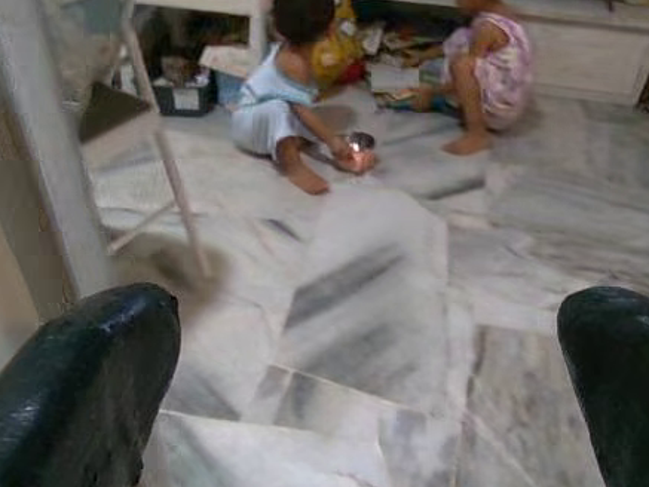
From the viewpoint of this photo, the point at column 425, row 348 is 1.15 m away.
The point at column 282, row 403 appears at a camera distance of 1.03 m.
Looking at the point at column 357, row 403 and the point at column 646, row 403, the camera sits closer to the point at column 646, row 403.
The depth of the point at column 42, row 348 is 0.07 m.
